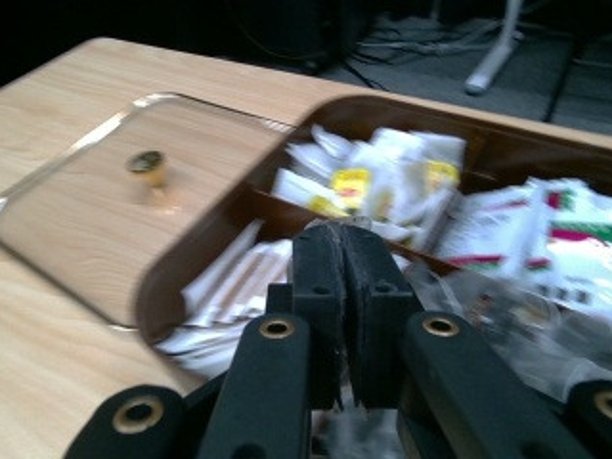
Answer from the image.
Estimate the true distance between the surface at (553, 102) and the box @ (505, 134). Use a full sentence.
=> The actual distance between the surface at (553, 102) and the box @ (505, 134) is close to 1.313 metres.
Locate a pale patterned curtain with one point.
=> I'd need a view that shows the pale patterned curtain, and this one doesn't.
